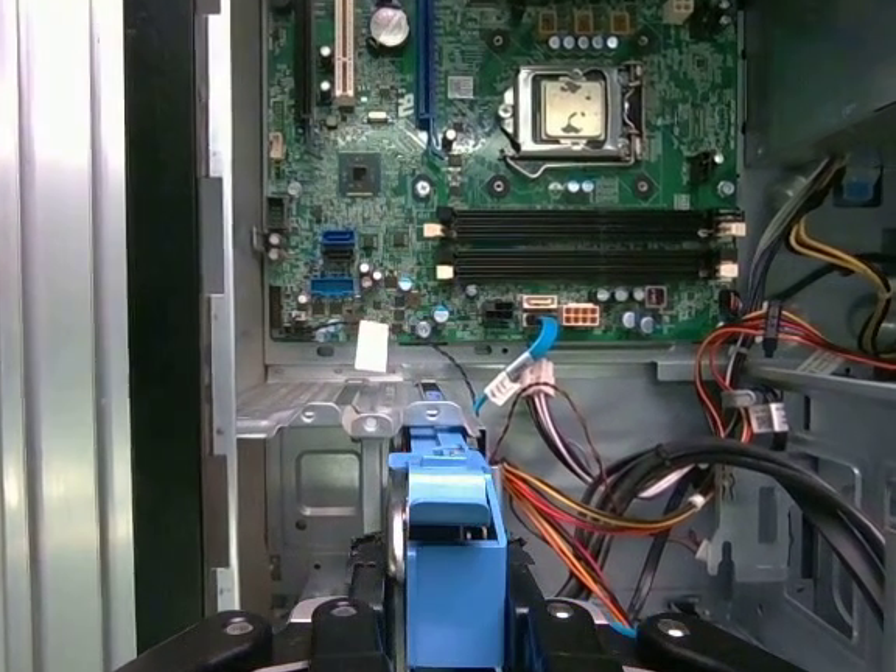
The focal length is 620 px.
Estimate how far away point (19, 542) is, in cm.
33.8
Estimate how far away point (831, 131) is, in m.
0.264
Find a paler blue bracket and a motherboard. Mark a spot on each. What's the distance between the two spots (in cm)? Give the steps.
Paler blue bracket: pixel (455, 576), depth ≈ 12.5 cm
Motherboard: pixel (503, 129), depth ≈ 31.5 cm
Difference in the image plane ≈ 15.9 cm
Depth difference = 31.5 - 12.5 = 19.0 cm
Total distance = sqrt(difference in the image plane^2 + depth difference^2) = sqrt(15.9^2 + 19.0^2) = 24.8 cm
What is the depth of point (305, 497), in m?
0.336
